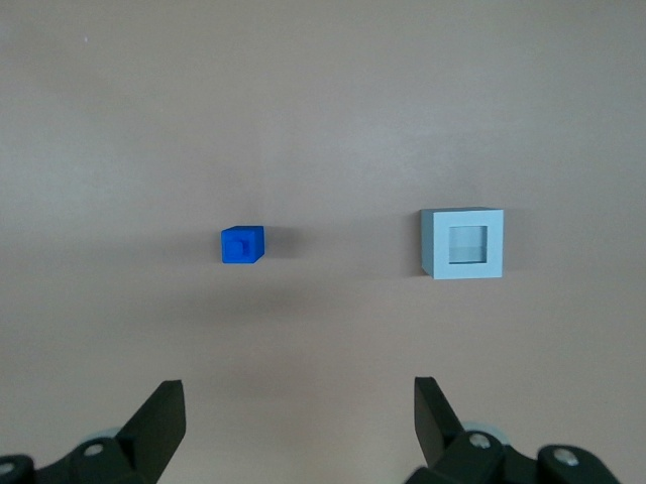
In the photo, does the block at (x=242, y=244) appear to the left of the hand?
Yes
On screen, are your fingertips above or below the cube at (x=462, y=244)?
Below
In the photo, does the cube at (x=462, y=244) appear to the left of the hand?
No
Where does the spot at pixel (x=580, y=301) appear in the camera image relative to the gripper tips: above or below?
Above
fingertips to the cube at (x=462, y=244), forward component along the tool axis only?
Roughly 37.2 cm
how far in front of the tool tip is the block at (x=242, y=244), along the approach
Roughly 37.4 cm
